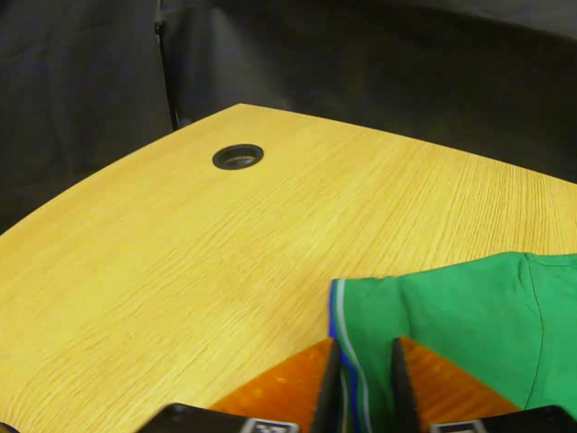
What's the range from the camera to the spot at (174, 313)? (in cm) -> ~18.1 cm
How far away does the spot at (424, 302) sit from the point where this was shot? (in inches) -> ~6.3 in
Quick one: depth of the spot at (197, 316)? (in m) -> ~0.178 m
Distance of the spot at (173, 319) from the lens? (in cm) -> ~17.7 cm
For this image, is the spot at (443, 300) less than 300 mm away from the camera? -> yes
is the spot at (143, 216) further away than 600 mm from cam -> no
